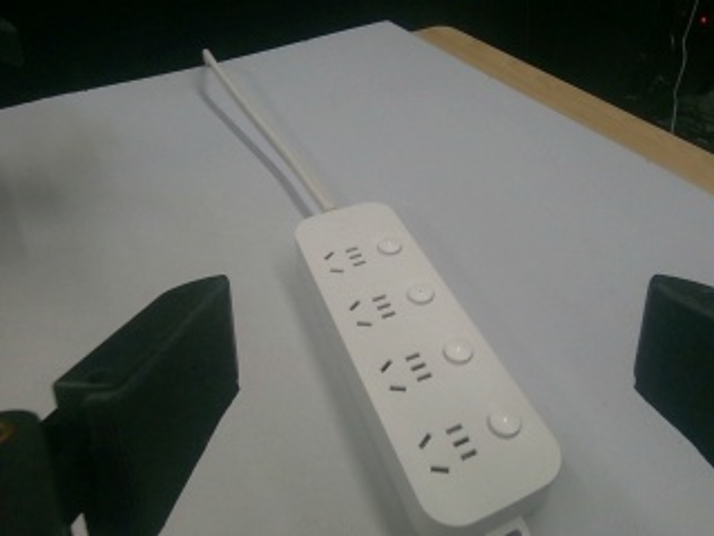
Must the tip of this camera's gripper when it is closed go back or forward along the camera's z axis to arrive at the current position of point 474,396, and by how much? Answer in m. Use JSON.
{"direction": "forward", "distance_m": 0.112}

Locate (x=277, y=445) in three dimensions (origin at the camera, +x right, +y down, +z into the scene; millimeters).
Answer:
(-39, 88, 243)

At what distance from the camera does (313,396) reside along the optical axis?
10.30 inches

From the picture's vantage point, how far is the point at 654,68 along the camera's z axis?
1.693m

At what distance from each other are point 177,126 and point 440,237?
0.276 metres

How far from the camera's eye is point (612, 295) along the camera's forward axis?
0.305 m

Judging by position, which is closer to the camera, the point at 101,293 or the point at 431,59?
the point at 101,293

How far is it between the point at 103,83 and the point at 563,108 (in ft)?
1.732

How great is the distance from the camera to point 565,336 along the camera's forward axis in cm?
28.4

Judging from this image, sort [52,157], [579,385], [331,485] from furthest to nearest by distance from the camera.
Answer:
1. [52,157]
2. [579,385]
3. [331,485]

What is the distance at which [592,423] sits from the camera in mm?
245

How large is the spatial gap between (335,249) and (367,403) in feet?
0.325

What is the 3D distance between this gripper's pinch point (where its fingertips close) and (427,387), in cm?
12.7

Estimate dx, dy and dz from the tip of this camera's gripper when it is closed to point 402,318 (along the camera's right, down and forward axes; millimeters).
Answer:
(10, 20, 145)

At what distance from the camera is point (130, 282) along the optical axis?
1.057 feet

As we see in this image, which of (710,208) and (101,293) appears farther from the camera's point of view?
(710,208)

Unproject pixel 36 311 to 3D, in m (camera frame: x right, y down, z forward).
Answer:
(-0.195, 0.027, 0.306)

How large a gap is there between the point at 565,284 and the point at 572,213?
0.078 m

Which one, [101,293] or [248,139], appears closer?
[101,293]

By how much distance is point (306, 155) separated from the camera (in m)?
0.423

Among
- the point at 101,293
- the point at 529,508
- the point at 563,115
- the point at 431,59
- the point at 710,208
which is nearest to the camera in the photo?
the point at 529,508

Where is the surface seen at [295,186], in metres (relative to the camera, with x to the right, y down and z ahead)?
(-0.048, -0.065, 0.391)

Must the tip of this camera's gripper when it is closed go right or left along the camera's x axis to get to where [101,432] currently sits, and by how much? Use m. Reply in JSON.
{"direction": "left", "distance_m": 0.046}

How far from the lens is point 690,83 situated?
5.591 feet

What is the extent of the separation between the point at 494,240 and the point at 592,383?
4.80 inches

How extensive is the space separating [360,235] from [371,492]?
146 mm

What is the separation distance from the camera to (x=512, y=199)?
1.227 ft
